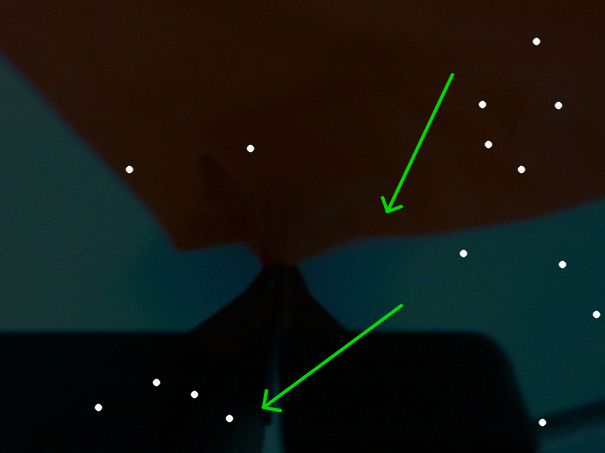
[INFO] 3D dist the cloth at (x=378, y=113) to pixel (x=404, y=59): 2.3 cm
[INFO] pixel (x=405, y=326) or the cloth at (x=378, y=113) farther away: Pixel (x=405, y=326)
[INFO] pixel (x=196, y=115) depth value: 16.3 cm
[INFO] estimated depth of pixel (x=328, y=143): 16.9 cm
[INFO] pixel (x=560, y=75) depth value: 15.4 cm
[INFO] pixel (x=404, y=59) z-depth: 15.1 cm
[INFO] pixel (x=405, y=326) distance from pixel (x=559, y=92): 14.8 cm
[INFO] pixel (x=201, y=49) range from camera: 14.7 cm
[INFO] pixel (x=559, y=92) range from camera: 15.7 cm
